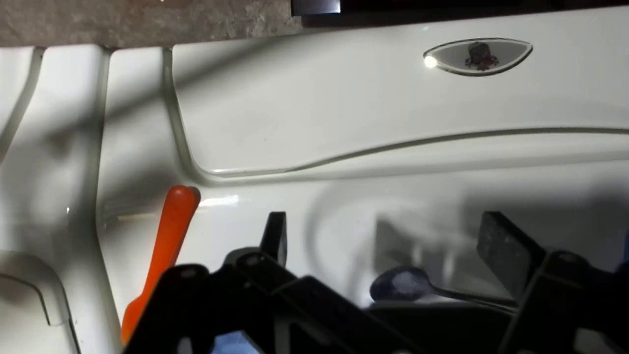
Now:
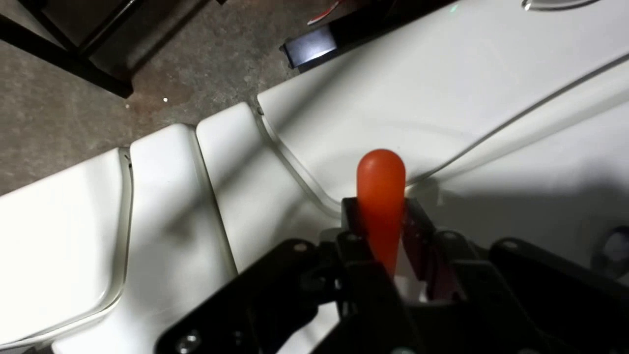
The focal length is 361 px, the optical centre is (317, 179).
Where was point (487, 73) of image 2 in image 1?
[367, 105]
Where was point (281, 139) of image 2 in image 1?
[176, 95]
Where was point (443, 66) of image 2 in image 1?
[336, 84]
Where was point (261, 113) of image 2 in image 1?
[171, 65]
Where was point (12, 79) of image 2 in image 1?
out of view
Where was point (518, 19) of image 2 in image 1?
[416, 67]
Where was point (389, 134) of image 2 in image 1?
[260, 126]
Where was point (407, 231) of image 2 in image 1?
on the gripper
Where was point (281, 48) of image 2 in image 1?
out of view
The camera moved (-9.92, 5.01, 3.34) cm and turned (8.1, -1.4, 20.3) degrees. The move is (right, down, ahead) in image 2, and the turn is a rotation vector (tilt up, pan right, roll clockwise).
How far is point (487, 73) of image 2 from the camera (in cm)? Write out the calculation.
Match in image 1: (367, 105)
Lens distortion: small
Corrected for the turn = (367, 105) rotated by (-8.1, 1.4, -20.3) degrees = (355, 142)
Shift in x = 355 - 487 = -132 px
Pixels from centre = 355 - 317 = 38 px
Depth = (focal length × move right - pixels from centre × move ahead) / shift = (361 × (-9.92) - 38 × 3.34) / (-132) = (-3581.12 - 126.92) / (-132) = -3708.04 / (-132) = 28.1 cm
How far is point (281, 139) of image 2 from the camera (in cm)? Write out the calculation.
Match in image 1: (176, 95)
Lens distortion: small
Corrected for the turn = (176, 95) rotated by (-8.1, 1.4, -20.3) degrees = (177, 198)
Shift in x = 177 - 281 = -104 px
Pixels from centre = 177 - 317 = -140 px
Depth = (focal length × move right - pixels from centre × move ahead) / shift = (361 × (-9.92) - (-140) × 3.34) / (-104) = (-3581.12 - (-467.6)) / (-104) = -3113.52 / (-104) = 29.9 cm
